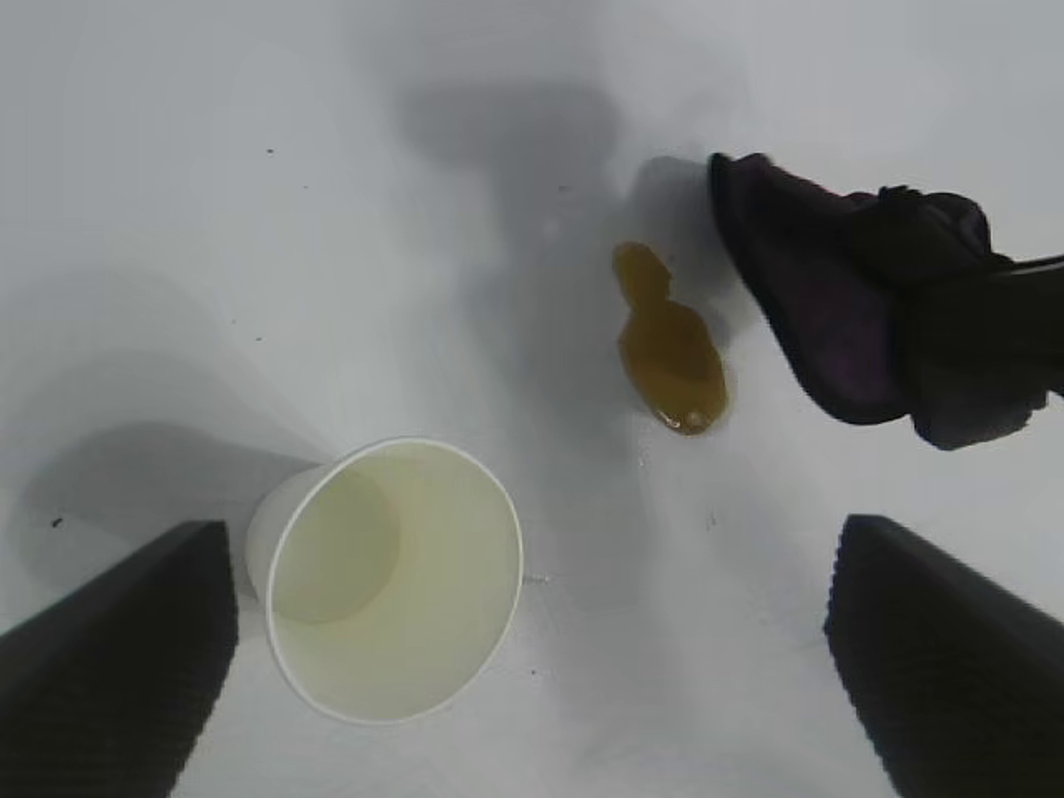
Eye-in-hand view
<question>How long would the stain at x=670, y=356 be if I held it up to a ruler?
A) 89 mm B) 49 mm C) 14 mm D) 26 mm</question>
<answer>A) 89 mm</answer>
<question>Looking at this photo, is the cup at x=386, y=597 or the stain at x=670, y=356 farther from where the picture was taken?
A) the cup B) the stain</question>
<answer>B) the stain</answer>
